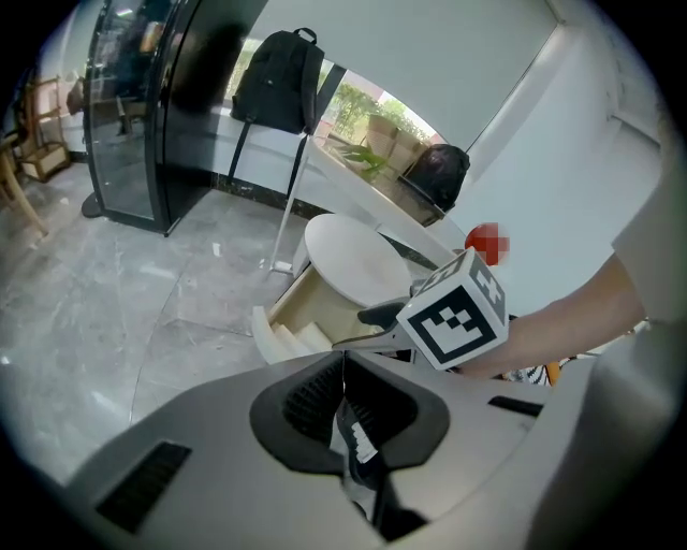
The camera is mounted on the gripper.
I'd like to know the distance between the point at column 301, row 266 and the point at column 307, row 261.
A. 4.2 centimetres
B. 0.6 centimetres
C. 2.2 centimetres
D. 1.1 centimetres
A

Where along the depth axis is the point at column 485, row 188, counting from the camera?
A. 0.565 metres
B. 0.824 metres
B

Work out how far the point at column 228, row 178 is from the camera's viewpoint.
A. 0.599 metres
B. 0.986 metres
A

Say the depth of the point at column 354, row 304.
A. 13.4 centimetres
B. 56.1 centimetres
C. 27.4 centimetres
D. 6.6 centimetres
B

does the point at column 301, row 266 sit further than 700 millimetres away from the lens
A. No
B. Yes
A

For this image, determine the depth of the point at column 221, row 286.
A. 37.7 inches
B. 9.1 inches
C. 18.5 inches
C

